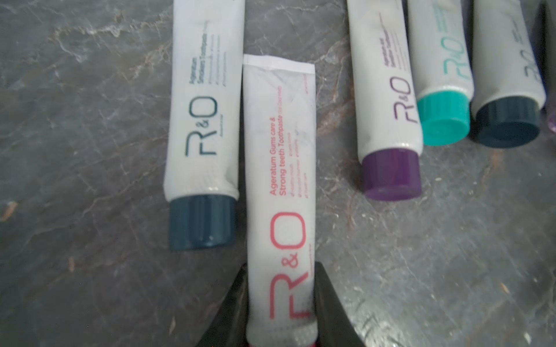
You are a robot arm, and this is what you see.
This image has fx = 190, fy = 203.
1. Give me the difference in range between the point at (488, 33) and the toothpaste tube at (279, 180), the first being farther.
60 mm
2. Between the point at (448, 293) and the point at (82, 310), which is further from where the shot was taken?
the point at (448, 293)
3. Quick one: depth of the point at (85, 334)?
84 mm
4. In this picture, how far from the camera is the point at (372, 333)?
99 mm
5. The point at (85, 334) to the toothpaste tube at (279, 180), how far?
105 mm
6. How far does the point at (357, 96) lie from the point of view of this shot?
116 mm
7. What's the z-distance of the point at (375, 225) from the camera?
113 mm
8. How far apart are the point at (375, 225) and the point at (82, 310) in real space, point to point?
149 mm
